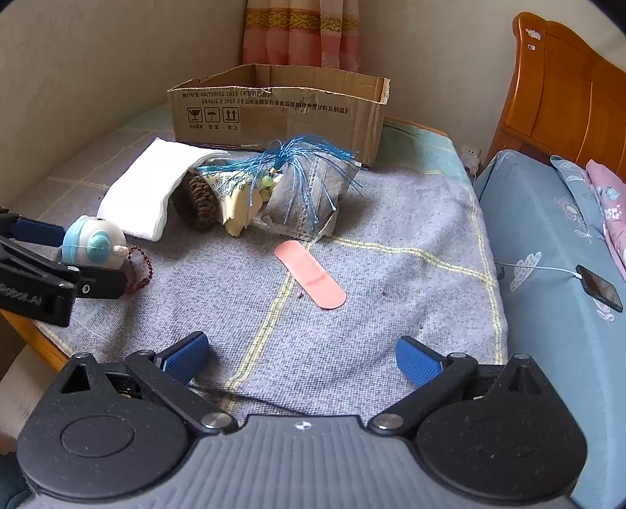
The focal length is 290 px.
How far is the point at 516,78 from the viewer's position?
2.159 feet

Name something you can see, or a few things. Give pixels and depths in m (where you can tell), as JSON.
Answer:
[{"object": "pink strip", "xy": [310, 274], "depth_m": 0.190}, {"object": "grey pouch", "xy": [313, 199], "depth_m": 0.212}, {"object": "blue tassel", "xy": [297, 156], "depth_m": 0.223}, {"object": "brown woven ball", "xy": [197, 201], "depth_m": 0.196}, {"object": "red bead chain", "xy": [139, 269]}, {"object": "cable", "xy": [538, 267]}]

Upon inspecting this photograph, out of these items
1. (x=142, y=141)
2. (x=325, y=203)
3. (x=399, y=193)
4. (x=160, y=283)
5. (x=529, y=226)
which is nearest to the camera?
(x=160, y=283)

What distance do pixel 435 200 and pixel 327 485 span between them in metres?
0.280

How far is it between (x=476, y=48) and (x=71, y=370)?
1361 mm

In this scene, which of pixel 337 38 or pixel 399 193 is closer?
pixel 399 193

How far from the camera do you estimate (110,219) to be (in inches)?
7.90

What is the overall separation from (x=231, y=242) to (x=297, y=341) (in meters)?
0.095

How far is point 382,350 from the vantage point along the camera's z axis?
15.3cm

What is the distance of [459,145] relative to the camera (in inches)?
41.84

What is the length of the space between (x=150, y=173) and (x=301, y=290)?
0.515 ft

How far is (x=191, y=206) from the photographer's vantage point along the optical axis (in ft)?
0.676

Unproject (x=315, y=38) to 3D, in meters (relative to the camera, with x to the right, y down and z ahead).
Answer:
(0.036, -0.659, 0.643)

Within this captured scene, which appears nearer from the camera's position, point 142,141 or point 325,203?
point 325,203

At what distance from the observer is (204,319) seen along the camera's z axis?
0.165 metres

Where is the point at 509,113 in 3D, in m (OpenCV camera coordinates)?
(0.746, -0.560, 0.742)

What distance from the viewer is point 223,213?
0.203 m

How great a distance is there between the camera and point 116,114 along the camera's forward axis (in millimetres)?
398
